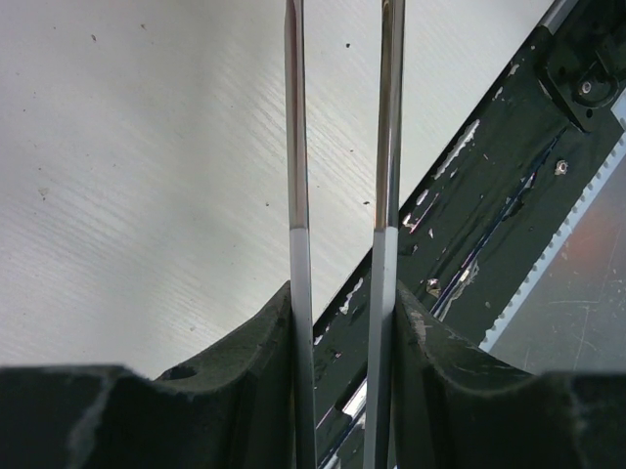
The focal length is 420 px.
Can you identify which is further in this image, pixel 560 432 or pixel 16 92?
pixel 16 92

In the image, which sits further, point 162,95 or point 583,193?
point 583,193

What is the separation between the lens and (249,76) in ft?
0.695

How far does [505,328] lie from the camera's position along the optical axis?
1.008ft

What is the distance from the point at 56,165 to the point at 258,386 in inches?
6.52

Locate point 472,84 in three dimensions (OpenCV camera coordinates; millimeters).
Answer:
(99, -93, 254)

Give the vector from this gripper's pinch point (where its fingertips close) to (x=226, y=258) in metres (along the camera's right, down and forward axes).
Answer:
(-0.056, -0.006, 0.080)

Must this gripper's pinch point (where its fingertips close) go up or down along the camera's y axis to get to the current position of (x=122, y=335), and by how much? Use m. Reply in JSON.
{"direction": "down", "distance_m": 0.032}

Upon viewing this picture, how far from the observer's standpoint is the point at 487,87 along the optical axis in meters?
0.258

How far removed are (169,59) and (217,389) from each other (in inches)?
7.11

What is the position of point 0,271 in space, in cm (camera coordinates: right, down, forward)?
(-13.7, 1.6, 19.7)

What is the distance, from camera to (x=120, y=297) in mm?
215

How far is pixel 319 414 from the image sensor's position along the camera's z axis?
0.269m

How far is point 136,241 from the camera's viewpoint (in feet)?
0.696

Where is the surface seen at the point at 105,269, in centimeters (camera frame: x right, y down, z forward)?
(-9.9, 1.7, 21.0)

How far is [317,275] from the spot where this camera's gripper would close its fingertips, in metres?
0.100

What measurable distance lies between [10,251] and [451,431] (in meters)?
0.206

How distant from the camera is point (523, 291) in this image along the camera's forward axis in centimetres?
30.4

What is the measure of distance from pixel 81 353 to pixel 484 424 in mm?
217

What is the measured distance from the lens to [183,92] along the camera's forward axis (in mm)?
204

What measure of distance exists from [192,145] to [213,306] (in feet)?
0.278

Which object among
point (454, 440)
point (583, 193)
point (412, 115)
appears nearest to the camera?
point (454, 440)

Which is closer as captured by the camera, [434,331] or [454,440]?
[454,440]

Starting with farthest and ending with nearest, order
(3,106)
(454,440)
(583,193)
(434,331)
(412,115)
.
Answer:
1. (583,193)
2. (412,115)
3. (3,106)
4. (434,331)
5. (454,440)

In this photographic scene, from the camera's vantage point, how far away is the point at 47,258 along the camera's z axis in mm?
202

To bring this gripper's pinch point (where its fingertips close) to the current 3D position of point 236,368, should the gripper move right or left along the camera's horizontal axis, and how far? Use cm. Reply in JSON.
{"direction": "left", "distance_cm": 2.5}
